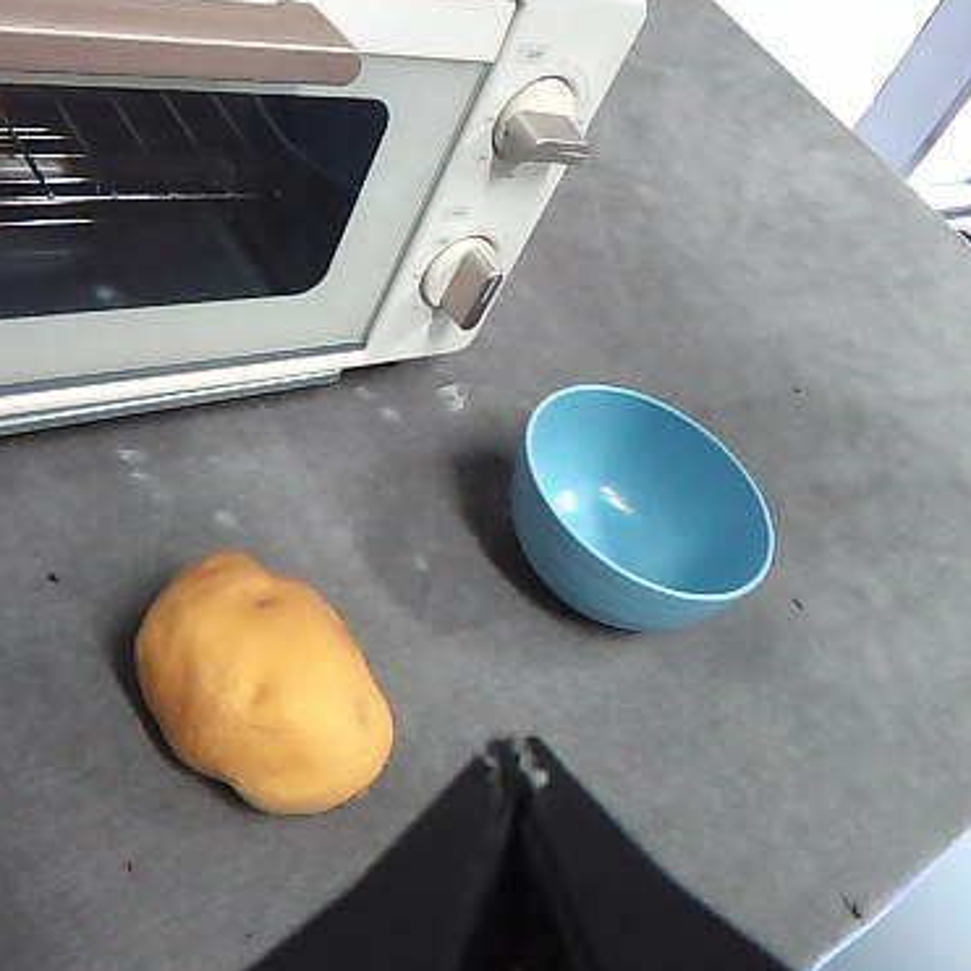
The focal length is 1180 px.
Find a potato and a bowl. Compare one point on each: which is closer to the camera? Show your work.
Potato: pixel (265, 684), depth ≈ 35.8 cm
Bowl: pixel (642, 506), depth ≈ 55.6 cm
Depths: 35.8 < 55.6
Closer to the camera: potato
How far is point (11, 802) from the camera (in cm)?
35.8
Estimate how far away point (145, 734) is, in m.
0.392
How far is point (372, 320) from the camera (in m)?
0.498
